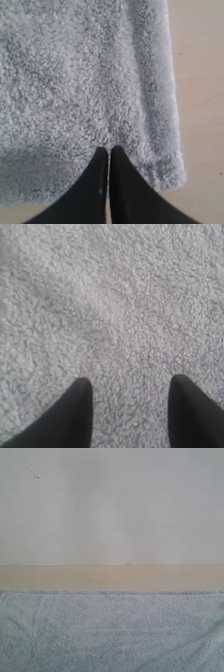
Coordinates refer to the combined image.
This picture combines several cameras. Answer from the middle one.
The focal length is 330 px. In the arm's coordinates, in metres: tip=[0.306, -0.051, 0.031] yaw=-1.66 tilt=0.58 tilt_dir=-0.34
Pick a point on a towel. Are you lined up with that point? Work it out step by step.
Towel: pixel (152, 282)
Where the gripper would land: (120, 409)
Error right in the picture ≈ 0.018 m
Error up in the picture ≈ 0.069 m
Picture right, in the arm's axes = (cos(yaw), sin(yaw)) = (cos(-1.66), sin(-1.66)) = (-0.089, -0.996)
Picture up, in the arm's axes = (-sin(yaw), cos(yaw)) = (0.996, -0.089)
Move = error right × picture right + error up × picture up = 0.018 × (-0.089, -0.996) + 0.069 × (0.996, -0.089) = (0.067, -0.024) m
New position = tip + move = (0.306, -0.051) + (0.067, -0.024) = (0.373, -0.075) m
Distance to move = √(0.067² + (-0.024)²) = 0.071 m
Lined up (within 0.02 m)? 0.071 ≥ 0.02, so no
